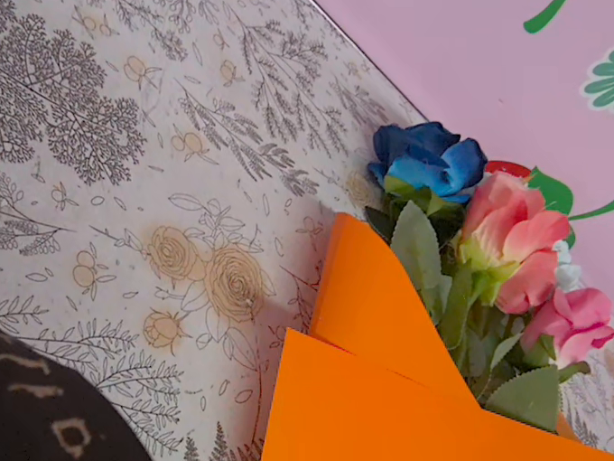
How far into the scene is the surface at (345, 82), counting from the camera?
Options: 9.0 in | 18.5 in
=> 18.5 in
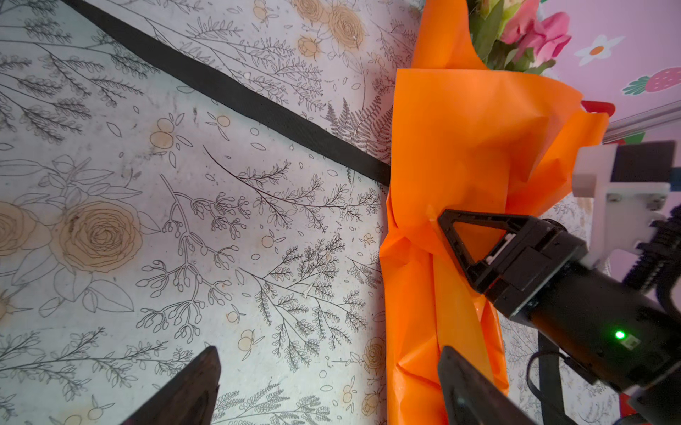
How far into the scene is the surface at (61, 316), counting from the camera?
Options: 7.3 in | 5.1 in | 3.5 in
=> 5.1 in
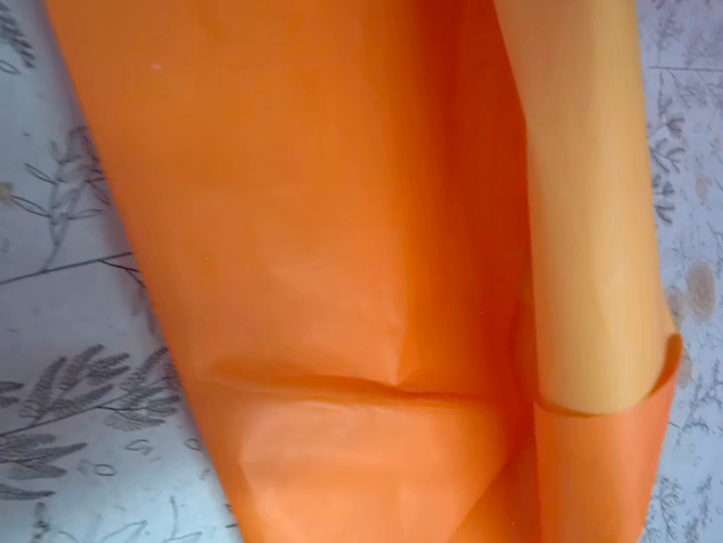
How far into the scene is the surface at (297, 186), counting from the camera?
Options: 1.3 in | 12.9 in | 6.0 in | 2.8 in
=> 6.0 in
